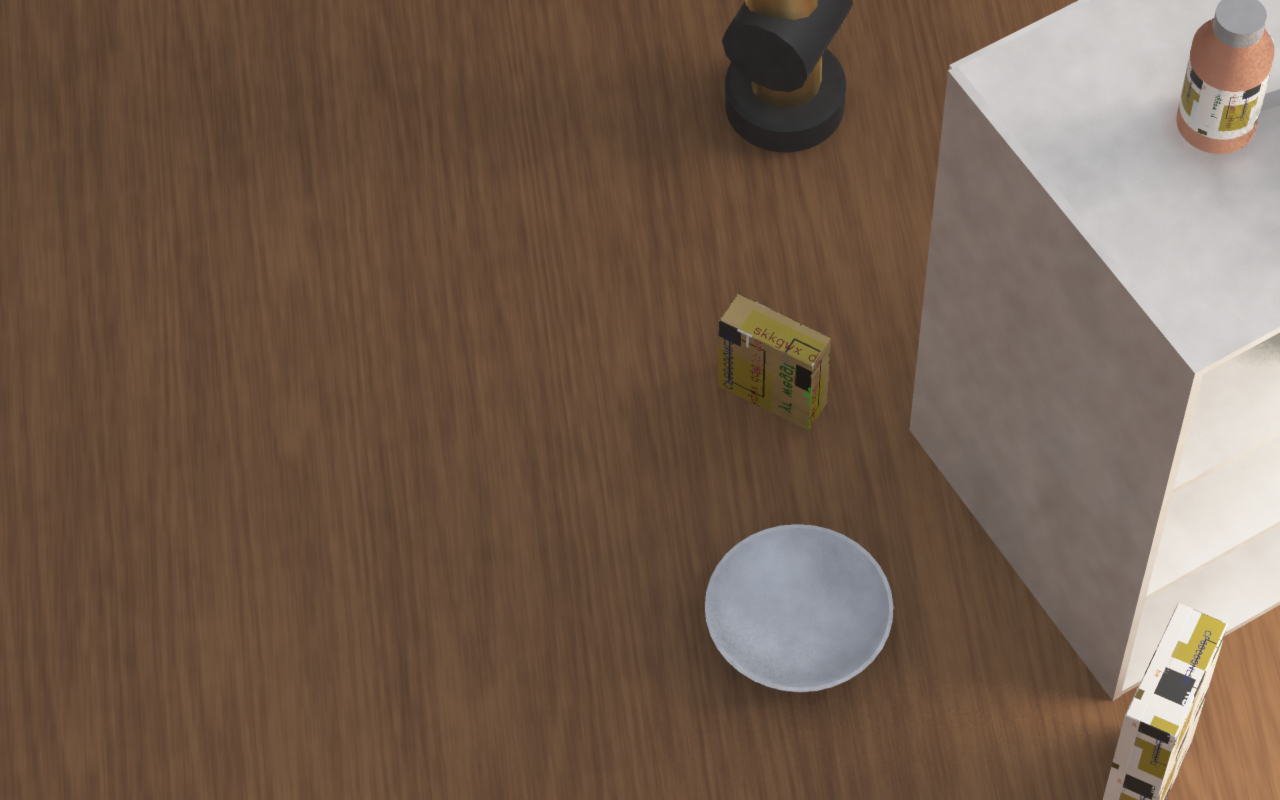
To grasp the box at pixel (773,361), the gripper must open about 0.3 ft.
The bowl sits 7.4 ft from the camera.
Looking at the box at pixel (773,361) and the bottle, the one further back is the box.
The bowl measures 0.4 ft across.
